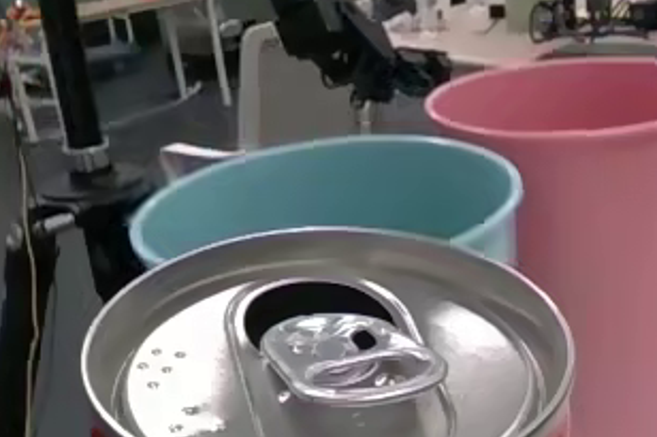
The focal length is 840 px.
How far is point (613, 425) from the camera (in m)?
0.457
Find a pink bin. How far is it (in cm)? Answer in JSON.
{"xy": [623, 188], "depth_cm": 39.9}
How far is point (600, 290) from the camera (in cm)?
42.2
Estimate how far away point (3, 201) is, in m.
4.266
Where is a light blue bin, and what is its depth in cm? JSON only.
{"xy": [399, 184], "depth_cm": 41.8}
